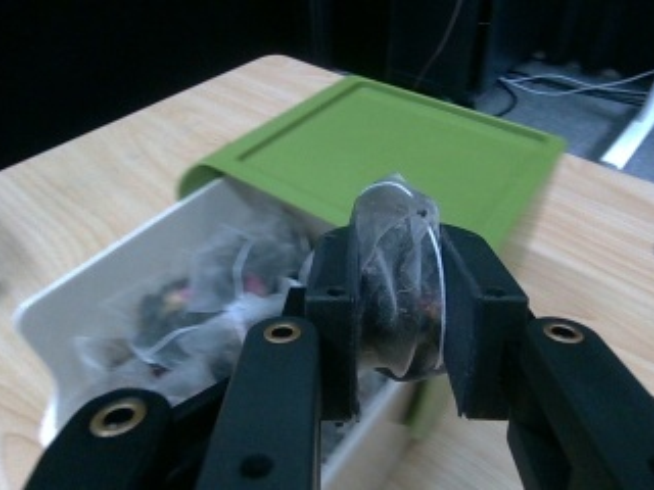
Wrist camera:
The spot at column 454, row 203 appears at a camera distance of 19 cm.
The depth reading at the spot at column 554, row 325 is 7 cm.
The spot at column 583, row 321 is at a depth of 29 cm.
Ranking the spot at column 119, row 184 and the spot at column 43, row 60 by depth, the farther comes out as the spot at column 43, row 60.
